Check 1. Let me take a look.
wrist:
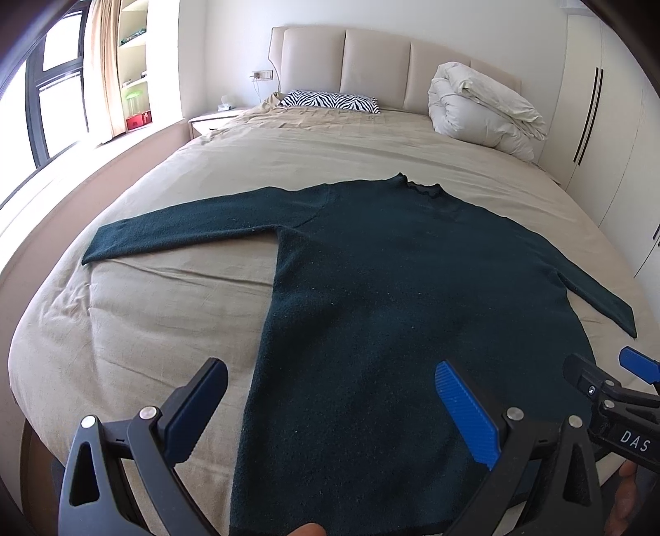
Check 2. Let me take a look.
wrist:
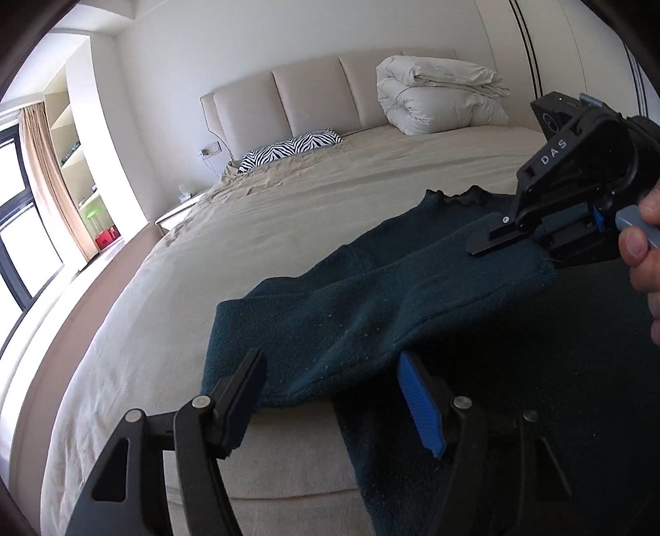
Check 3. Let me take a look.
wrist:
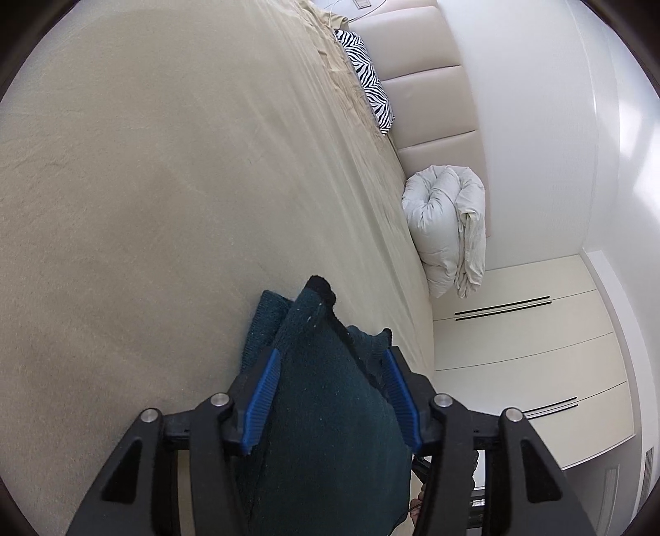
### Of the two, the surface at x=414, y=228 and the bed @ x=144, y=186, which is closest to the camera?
bed @ x=144, y=186

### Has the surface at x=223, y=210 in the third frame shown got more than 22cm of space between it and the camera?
no

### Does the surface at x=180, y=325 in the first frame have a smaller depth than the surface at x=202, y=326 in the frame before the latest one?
yes

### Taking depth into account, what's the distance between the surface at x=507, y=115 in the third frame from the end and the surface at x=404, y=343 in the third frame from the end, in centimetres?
140.8

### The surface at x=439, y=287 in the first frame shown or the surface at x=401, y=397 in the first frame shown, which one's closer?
surface at x=401, y=397 in the first frame shown

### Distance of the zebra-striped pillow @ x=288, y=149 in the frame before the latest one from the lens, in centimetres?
127.8

